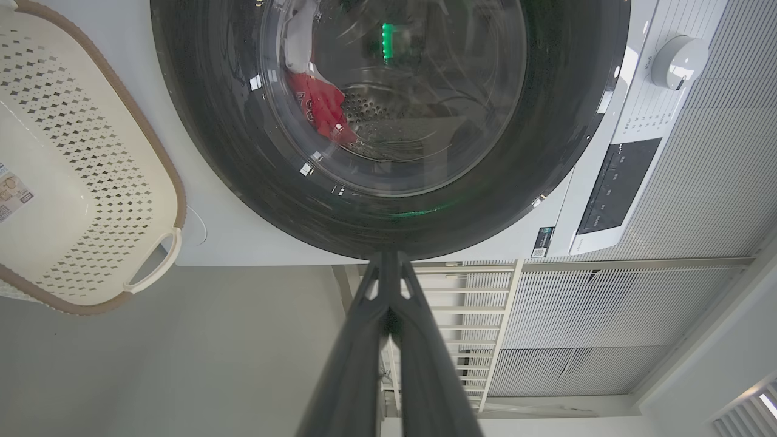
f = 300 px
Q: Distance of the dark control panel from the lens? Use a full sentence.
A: The dark control panel appears at a camera distance of 41.9 cm.
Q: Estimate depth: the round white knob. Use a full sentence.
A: The picture puts the round white knob at a depth of 31.2 cm.
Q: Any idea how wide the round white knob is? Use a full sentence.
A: The real-world width of the round white knob is close to 5.1 cm.
